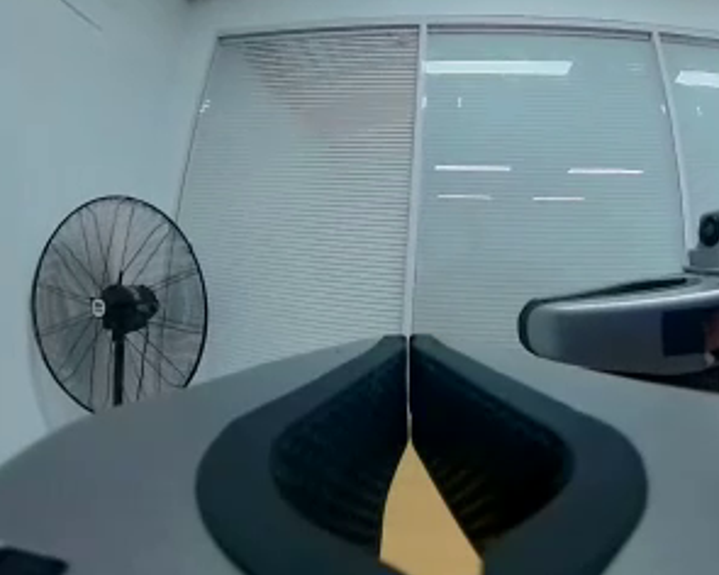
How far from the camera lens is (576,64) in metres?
1.263

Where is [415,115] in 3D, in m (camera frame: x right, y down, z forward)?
(0.235, -0.731, 1.452)

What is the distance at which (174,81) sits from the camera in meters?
1.746

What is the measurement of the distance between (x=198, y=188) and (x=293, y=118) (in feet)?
1.920

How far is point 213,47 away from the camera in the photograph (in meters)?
1.684

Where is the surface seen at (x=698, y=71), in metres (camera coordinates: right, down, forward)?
(1.625, -0.904, 1.111)

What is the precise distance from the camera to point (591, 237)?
4.308 ft

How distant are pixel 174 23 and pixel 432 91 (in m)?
1.584

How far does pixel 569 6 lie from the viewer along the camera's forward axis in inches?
48.11

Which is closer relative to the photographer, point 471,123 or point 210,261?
point 471,123

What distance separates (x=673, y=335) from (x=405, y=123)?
1.524m

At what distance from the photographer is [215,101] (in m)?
1.693

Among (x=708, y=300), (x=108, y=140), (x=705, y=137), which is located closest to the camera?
(x=708, y=300)

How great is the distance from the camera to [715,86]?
109.7cm

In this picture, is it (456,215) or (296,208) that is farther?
(296,208)

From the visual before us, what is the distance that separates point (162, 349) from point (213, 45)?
156.1 cm

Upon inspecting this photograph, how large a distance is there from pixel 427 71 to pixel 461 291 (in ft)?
3.220

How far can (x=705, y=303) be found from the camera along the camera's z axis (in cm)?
11.8

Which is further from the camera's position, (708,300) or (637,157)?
(637,157)

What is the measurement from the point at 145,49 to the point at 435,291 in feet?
6.230

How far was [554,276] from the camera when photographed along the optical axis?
135.8 centimetres

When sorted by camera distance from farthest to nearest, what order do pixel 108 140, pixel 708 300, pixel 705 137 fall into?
pixel 108 140 → pixel 705 137 → pixel 708 300

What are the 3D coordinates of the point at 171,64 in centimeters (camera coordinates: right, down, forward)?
(-112.6, -118.5, 175.4)
